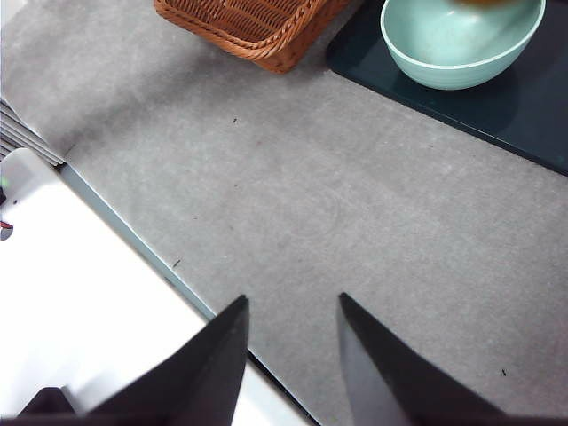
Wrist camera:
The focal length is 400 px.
Distance from the fingertips to the teal-green bowl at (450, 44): 33.7 cm.
The left/right gap between the gripper fingers and the dark rectangular plate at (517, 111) measures 18.4 cm to the right.
Centering the tool tip on the wicker basket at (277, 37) calls for a sideways translation of 1.2 cm to the left.
Along the tool axis, the wicker basket sits beyond the tool tip by 28.3 cm.
